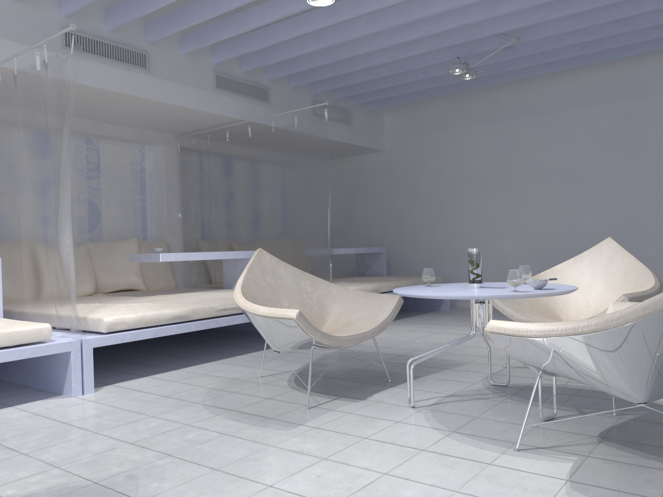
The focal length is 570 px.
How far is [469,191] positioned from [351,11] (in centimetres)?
313

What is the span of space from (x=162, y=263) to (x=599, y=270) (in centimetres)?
399

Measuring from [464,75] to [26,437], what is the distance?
14.5 feet

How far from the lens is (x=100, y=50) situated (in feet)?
14.1

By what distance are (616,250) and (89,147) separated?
4.62m

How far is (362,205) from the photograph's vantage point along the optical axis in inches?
304

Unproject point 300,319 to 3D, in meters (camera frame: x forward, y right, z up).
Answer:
(2.58, -0.14, -0.32)

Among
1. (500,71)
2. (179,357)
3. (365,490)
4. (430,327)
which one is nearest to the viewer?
(365,490)

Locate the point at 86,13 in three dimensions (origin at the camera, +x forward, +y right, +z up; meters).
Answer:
(4.23, -1.80, 1.73)

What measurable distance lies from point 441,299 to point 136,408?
14.4ft

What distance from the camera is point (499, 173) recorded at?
6.57 metres

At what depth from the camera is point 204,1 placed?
419cm

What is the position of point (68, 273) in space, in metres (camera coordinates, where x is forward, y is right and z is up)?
(3.10, -1.42, -0.13)

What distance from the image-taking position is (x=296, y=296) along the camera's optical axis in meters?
3.31

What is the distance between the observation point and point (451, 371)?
3351 millimetres

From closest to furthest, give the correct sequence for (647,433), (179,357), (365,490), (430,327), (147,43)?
1. (365,490)
2. (647,433)
3. (179,357)
4. (147,43)
5. (430,327)

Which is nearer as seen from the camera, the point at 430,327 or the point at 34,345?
the point at 34,345

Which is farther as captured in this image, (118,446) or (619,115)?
(619,115)

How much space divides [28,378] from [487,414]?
8.42ft

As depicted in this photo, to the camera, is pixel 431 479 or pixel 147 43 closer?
pixel 431 479

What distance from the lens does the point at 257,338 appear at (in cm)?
491

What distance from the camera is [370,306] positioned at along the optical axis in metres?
3.25

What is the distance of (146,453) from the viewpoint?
6.99ft
